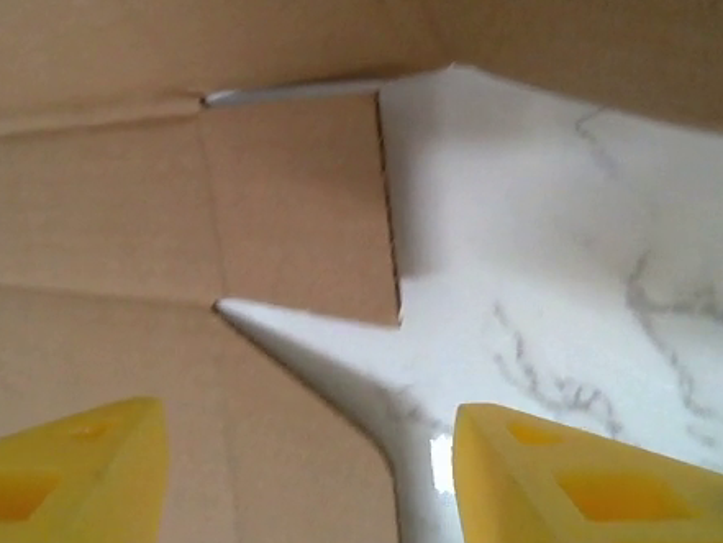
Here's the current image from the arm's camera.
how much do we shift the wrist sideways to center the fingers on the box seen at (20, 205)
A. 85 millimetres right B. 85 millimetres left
B. 85 millimetres left
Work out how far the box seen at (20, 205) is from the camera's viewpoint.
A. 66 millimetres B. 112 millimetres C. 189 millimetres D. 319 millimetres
C. 189 millimetres
